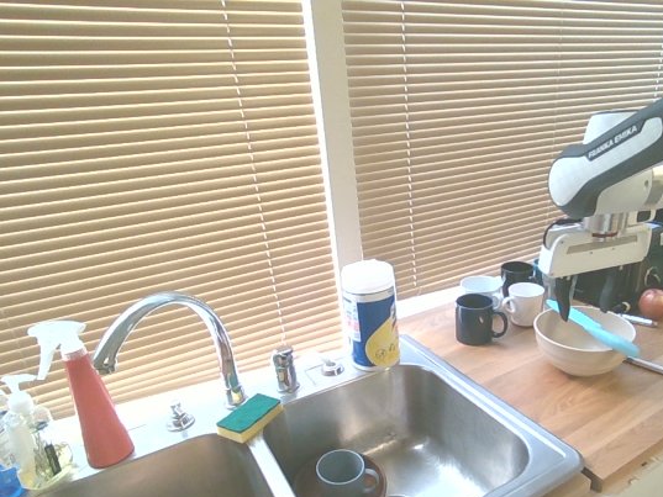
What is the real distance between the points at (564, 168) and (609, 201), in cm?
7.3
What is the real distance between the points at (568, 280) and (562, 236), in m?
0.09
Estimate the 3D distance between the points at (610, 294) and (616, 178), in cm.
34.8
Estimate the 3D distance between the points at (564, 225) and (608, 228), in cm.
6.4
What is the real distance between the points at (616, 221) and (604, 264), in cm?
9.0
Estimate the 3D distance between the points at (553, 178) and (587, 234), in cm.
16.4
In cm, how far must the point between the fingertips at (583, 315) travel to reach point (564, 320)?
4.8
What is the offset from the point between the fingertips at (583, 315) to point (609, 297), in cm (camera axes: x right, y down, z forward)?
4.1, -3.1, -1.4
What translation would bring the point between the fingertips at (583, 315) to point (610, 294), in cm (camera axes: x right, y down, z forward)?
4.1, -3.8, -1.7
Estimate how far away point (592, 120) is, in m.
0.72
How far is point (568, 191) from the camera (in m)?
0.64
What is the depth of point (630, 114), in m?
0.69
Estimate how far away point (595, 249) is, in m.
0.80
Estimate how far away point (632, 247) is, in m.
0.82
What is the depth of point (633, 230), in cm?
79.5
